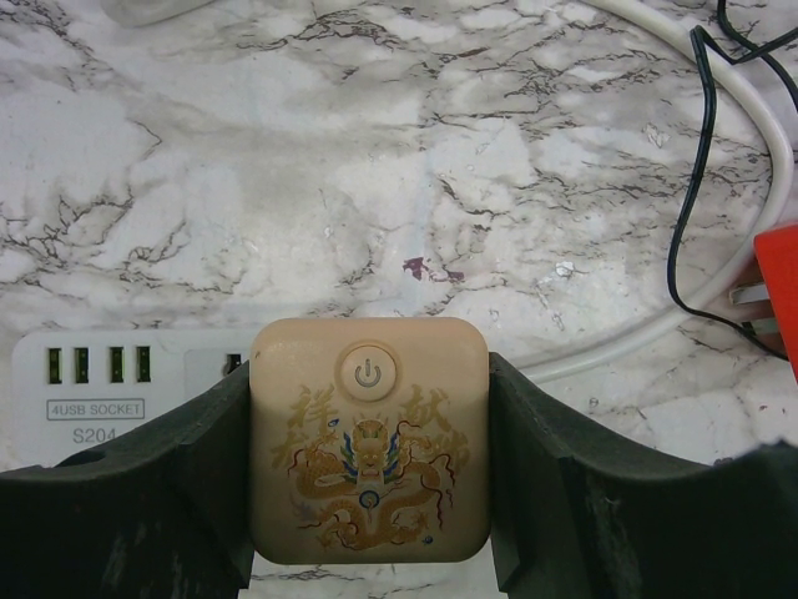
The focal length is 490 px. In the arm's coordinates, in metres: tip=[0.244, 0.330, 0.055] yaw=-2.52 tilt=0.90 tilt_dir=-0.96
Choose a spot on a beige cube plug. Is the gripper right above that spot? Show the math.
Beige cube plug: at (369, 442)
Going straight down, the gripper lands at: (383, 367)
Error right in the image ≈ -0.002 m
Error up in the image ≈ -0.013 m
Image right, in the arm's axes = (cos(yaw), sin(yaw)) = (cos(-2.52), sin(-2.52)) = (-0.813, -0.582)
Image up, in the arm's axes = (-sin(yaw), cos(yaw)) = (0.582, -0.813)
Move = error right × image right + error up × image up = -0.002 × (-0.813, -0.582) + (-0.013) × (0.582, -0.813) = (-0.006, 0.012) m
Goal = tip + move = (0.244, 0.330) + (-0.006, 0.012) = (0.238, 0.342) m
Length of the move = √((-0.006)² + 0.012²) = 0.013 m
Lined up (within 0.02 m)? 0.013 < 0.02, so yes
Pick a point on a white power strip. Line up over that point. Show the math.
White power strip: at (87, 386)
Going straight down, the gripper lands at: (383, 367)
Error right in the image ≈ -0.124 m
Error up in the image ≈ -0.011 m
Image right, in the arm's axes = (cos(yaw), sin(yaw)) = (cos(-2.52), sin(-2.52)) = (-0.813, -0.582)
Image up, in the arm's axes = (-sin(yaw), cos(yaw)) = (0.582, -0.813)
Move = error right × image right + error up × image up = -0.124 × (-0.813, -0.582) + (-0.011) × (0.582, -0.813) = (0.094, 0.081) m
Goal = tip + move = (0.244, 0.330) + (0.094, 0.081) = (0.338, 0.411) m
Length of the move = √(0.094² + 0.081²) = 0.124 m
Lined up before moving (within 0.02 m)? 0.124 ≥ 0.02, so no
